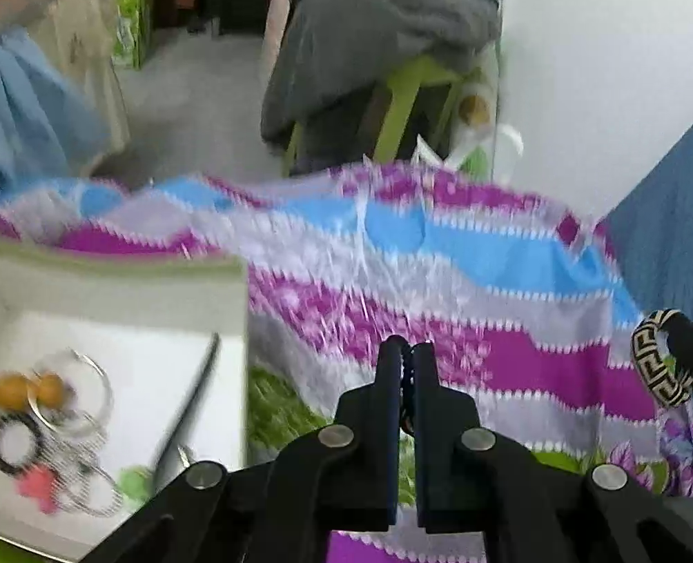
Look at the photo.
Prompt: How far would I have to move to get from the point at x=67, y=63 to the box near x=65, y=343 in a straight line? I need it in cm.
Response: ~48.6 centimeters

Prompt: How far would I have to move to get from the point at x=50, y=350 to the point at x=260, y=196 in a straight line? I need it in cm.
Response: ~29.6 centimeters

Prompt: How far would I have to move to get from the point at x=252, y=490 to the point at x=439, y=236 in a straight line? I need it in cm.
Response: ~35.8 centimeters

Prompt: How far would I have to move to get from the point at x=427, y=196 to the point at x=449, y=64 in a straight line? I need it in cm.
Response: ~34.0 centimeters

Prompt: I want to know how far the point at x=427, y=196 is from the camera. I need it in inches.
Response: 17.6 inches, roughly.

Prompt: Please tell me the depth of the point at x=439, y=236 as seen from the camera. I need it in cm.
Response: The depth is 40.5 centimeters.

